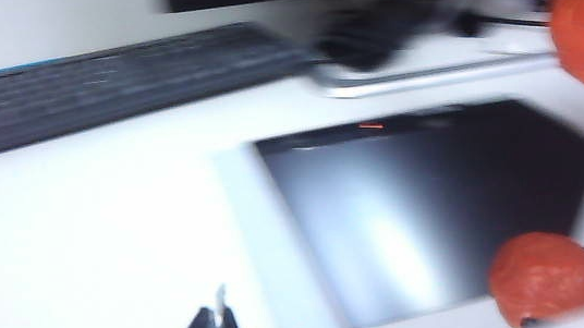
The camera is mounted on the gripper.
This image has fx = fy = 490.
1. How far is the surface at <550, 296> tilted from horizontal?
about 27 deg
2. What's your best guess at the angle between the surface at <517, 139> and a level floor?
about 1 deg
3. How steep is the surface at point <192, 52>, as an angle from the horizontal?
about 1 deg
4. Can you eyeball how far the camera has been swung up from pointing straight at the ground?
about 57 deg
